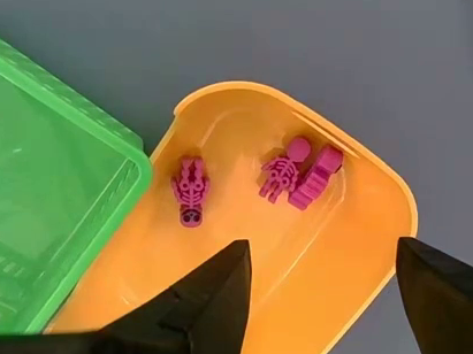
**sideways offset the orange tray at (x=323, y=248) vs gripper
I need it in cm. No need to be exact. Digits only. Use signs: + is left.**
-1

**Does the TCP fall short of the orange tray after 5 centimeters along its heading? (Y/N)**
Y

